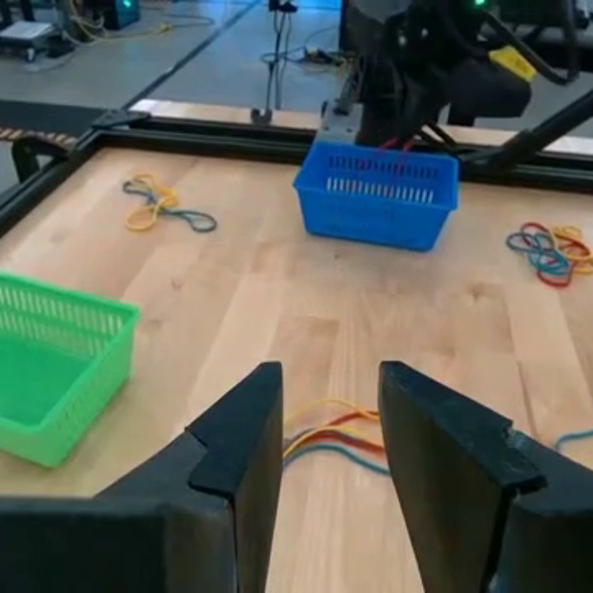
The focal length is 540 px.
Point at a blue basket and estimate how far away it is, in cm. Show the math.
Pixel: (387, 200)
Edge pixels: (295, 186), (457, 206)
Apparent size = sqrt((457 - 295)**2 + (206 - 186)**2) = 163 px
Actual size ~ 15.0 cm
Depth = focal length * actual size / apparent size = 540 * 15.0 / 163 = 49.7 cm
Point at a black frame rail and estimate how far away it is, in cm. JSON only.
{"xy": [524, 167], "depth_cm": 63.6}
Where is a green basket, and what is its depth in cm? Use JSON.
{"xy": [0, 361], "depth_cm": 40.0}
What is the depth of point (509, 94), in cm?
40.2
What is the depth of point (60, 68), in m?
3.990
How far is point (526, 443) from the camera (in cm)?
7.0
